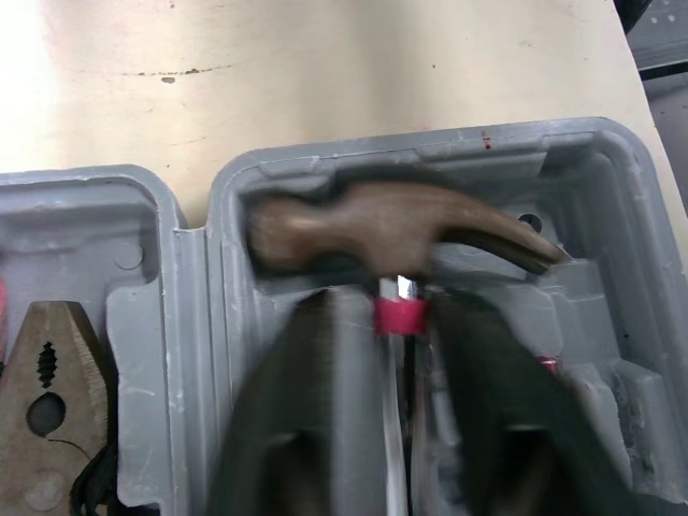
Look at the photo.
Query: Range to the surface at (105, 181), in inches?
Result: 4.3 in
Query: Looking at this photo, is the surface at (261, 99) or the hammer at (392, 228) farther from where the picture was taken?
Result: the surface at (261, 99)
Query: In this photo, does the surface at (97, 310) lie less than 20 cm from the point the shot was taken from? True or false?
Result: true
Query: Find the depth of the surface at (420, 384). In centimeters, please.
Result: 9.3 cm
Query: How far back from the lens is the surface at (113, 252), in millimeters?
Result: 108 mm
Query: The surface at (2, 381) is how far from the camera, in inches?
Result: 3.7 in
